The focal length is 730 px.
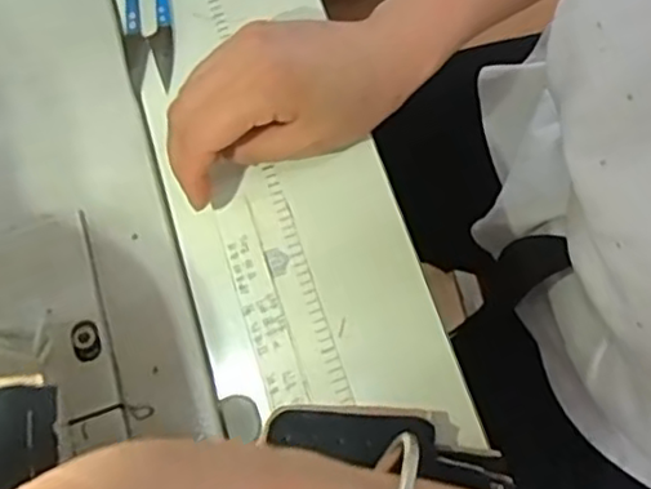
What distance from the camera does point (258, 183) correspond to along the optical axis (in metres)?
0.394

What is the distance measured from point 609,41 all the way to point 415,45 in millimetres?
114

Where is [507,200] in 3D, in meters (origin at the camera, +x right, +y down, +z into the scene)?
(0.125, -0.031, 0.491)

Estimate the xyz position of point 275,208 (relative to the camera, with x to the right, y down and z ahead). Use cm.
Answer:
(-2.5, -2.1, 39.1)

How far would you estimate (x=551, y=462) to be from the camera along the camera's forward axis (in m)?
0.498

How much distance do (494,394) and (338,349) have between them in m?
0.221

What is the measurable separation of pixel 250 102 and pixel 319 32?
56 mm

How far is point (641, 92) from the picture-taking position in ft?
0.888

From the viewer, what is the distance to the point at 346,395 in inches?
14.30

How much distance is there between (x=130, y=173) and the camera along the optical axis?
0.399 m

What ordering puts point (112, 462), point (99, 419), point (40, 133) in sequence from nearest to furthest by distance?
point (112, 462), point (99, 419), point (40, 133)

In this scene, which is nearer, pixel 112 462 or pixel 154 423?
pixel 112 462

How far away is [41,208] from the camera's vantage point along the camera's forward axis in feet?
1.286

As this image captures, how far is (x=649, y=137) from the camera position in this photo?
27.1cm

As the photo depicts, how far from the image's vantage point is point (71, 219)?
388 mm

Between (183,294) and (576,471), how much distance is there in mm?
283

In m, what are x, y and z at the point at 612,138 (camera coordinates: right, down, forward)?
(0.120, -0.044, 0.291)

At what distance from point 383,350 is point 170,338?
104 millimetres

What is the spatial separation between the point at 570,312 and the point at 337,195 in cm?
17.9

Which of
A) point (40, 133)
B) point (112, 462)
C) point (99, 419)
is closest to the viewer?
point (112, 462)

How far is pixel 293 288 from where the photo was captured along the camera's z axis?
381 mm

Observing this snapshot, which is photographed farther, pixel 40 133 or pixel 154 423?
pixel 40 133
